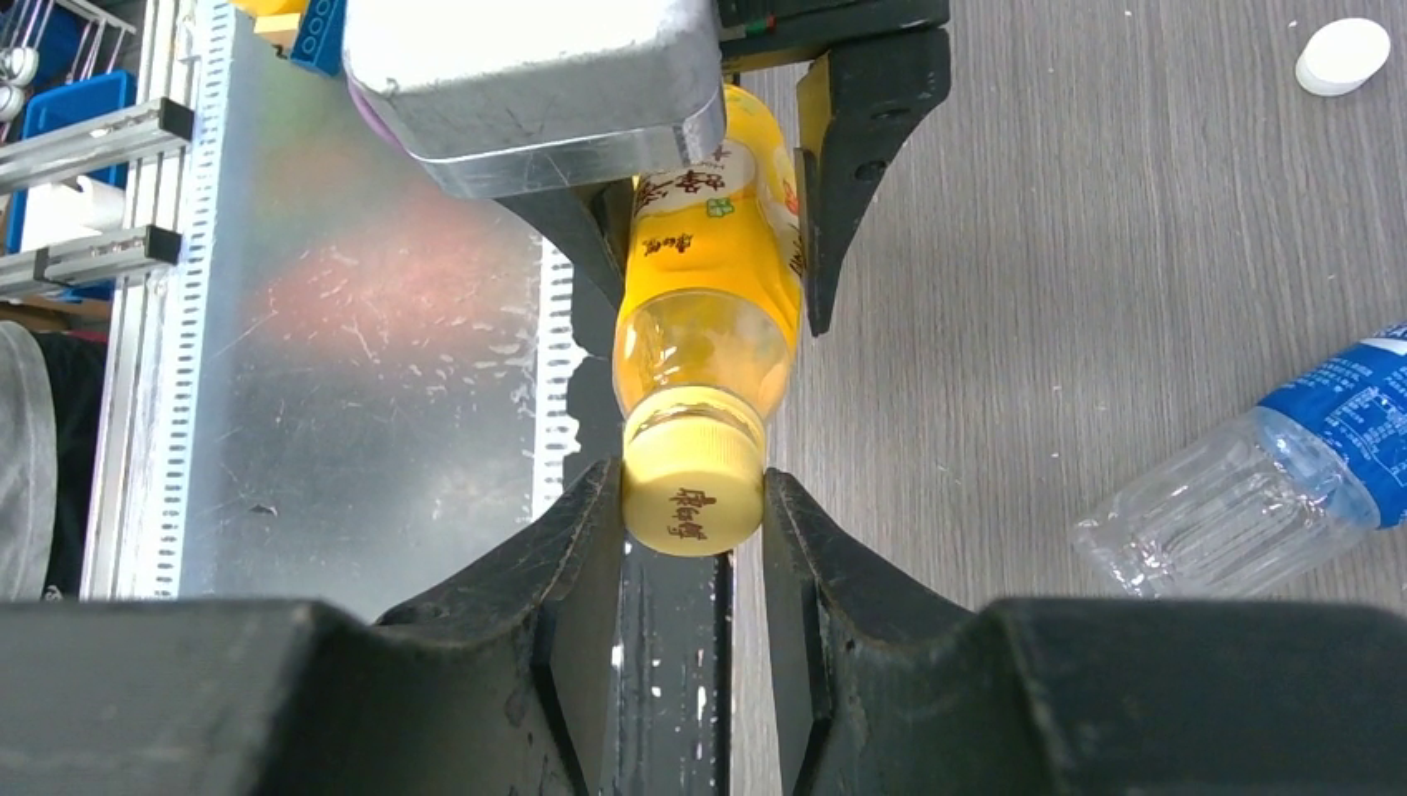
[request] Quick check: width of the yellow cap at 691,504 in cm? Digits only.
[reply] 2.7
[request] Is the yellow cap at 691,504 nearer to the camera than the bottle at 710,307, or the other way round?
[reply] yellow cap
[request] The white cap at 1351,45 is how far from the camera in cm? Digits only.
[reply] 32.7
